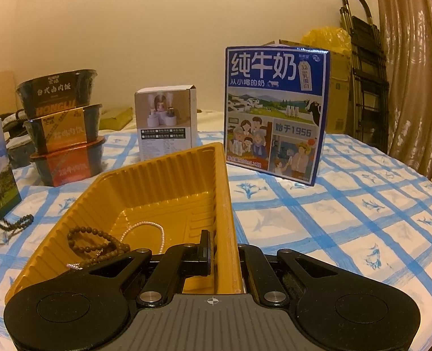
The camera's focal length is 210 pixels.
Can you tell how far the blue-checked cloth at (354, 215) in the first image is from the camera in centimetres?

The camera sees the blue-checked cloth at (354, 215) in the first image at a depth of 31 cm.

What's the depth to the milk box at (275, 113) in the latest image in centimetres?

The camera sees the milk box at (275, 113) in the latest image at a depth of 41 cm.

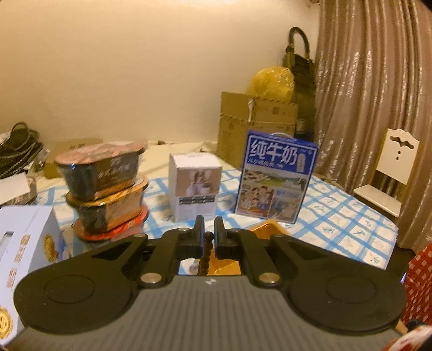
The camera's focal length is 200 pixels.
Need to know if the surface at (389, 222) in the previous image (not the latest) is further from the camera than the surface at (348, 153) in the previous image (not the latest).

no

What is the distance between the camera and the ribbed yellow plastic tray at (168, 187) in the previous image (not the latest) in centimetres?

The depth of the ribbed yellow plastic tray at (168, 187) in the previous image (not the latest) is 29 cm.

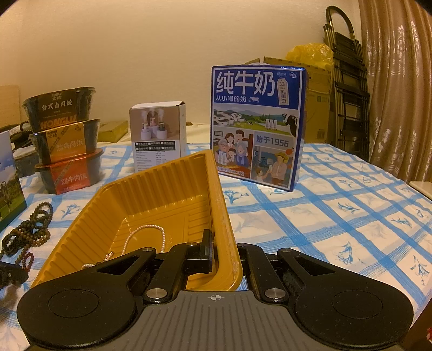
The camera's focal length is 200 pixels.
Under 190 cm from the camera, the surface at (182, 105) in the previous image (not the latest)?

yes

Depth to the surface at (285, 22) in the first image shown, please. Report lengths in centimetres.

The surface at (285, 22) in the first image shown has a depth from the camera of 110 cm.

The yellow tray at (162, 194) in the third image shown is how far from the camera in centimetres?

The image puts the yellow tray at (162, 194) in the third image shown at a depth of 33 cm.

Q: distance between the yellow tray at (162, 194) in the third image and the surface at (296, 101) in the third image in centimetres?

The distance from the yellow tray at (162, 194) in the third image to the surface at (296, 101) in the third image is 32 cm.

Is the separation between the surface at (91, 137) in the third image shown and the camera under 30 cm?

no

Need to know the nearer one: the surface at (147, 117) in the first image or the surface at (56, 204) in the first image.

Depth-wise, of the surface at (147, 117) in the first image and the surface at (56, 204) in the first image, the nearer is the surface at (56, 204) in the first image.

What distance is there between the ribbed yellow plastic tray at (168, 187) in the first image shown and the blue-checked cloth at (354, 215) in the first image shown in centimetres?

The Euclidean distance from the ribbed yellow plastic tray at (168, 187) in the first image shown to the blue-checked cloth at (354, 215) in the first image shown measures 32 cm.

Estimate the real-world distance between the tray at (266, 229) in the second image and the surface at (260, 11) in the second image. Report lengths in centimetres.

Straight-line distance, the tray at (266, 229) in the second image to the surface at (260, 11) in the second image: 174 cm.

